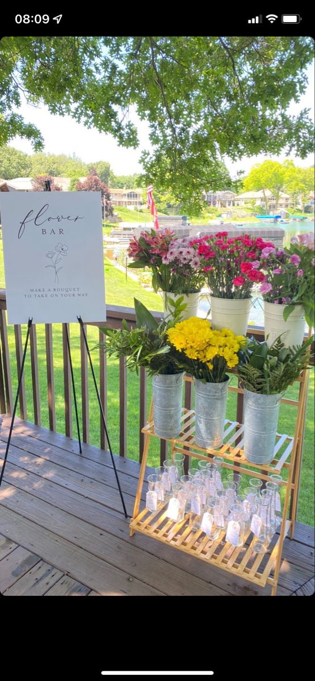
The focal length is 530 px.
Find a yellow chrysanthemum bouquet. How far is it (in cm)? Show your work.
Location: (207, 372)
Edges: (200, 319), (215, 446)
Apparent size = √((215 − 200)² + (446 − 319)²) = 128 px
Real size ≈ 51.2 cm
Distance = focal length × real size ÷ apparent size = 530 × 51.2 ÷ 128 = 212.0 cm
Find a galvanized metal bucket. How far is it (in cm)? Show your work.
Location: (260, 426)
Edges: (258, 463), (261, 395)
Apparent size = √((261 − 258)² + (463 − 395)²) = 68 px
Real size ≈ 26.7 cm
Distance = focal length × real size ÷ apparent size = 530 × 26.7 ÷ 68 = 208.1 cm
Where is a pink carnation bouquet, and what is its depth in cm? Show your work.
Location: (231, 263)
Edges: (200, 238), (257, 283)
Apparent size = √((257 − 200)² + (283 − 238)²) = 73 px
Real size ≈ 29.1 cm
Distance = focal length × real size ÷ apparent size = 530 × 29.1 ÷ 73 = 211.3 cm
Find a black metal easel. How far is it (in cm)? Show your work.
Location: (101, 414)
Edges: (78, 316), (126, 516)
Apparent size = √((126 − 78)² + (516 − 316)²) = 206 px
Real size ≈ 99.9 cm
Distance = focal length × real size ÷ apparent size = 530 × 99.9 ÷ 206 = 257.0 cm
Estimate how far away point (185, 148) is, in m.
2.94
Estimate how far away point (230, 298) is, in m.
2.18
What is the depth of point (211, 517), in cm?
225.1
